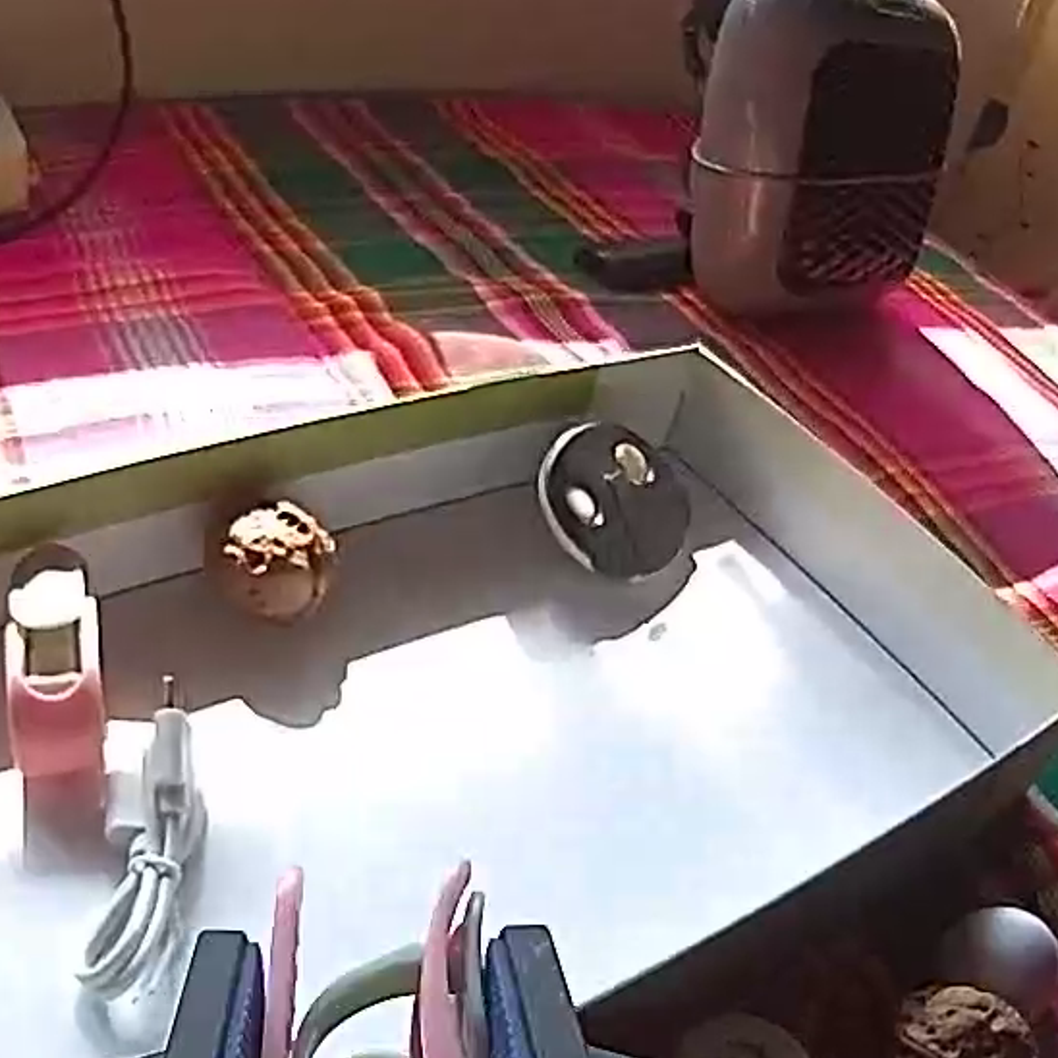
**Question:** Which is horizontally closer to the left edge of the image, the walnut at (275,562) or the white ball at (1004,952)?
**Answer:** the walnut

**Question:** From the camera's view, to catch the pink tube at (49,684) before it topples sideways into the white ball at (1004,952), put the support on its right or left side?
**Answer:** right

**Question:** Of the white ball at (1004,952) and the dark disc at (614,502), is the dark disc at (614,502) the one that isn't nearer the camera?
**Answer:** yes

**Question:** Would rotating the camera to the left push the box at (987,624) further from the centre of view?
**Answer:** yes

